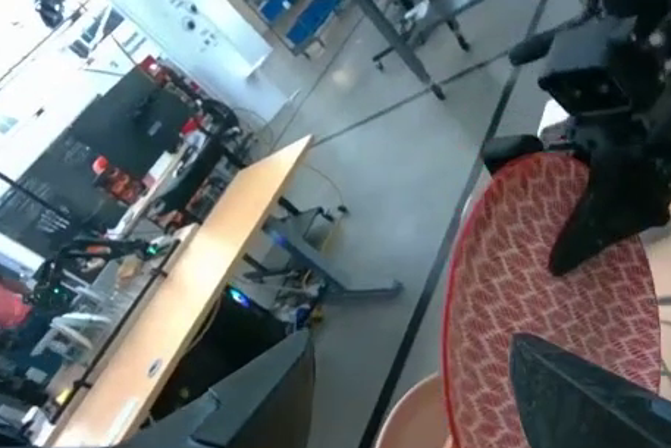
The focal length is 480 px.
### How far are the pincers' tips from the red plate at (521, 310) in centimeters? Leave out the unit.
17.2

### Wrist camera view: which way, up or down, to aim the gripper at the pink plate at (411, 447)?
down

### tcp to the pink plate at (411, 447) along the approach axis, how far
In centimeters, please. Leave out the unit.
23.3

